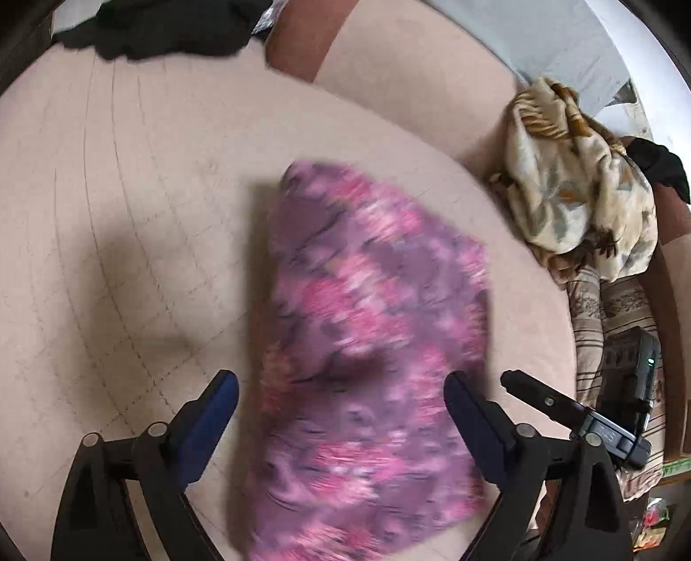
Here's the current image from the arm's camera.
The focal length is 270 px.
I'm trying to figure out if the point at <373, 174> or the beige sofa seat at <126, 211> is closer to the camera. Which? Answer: the beige sofa seat at <126, 211>
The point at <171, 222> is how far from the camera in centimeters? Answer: 17.1 cm
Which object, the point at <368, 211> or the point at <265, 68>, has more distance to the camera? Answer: the point at <265, 68>
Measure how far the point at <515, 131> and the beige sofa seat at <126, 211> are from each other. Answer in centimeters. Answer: 54.4 cm
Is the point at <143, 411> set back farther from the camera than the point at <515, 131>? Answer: nope
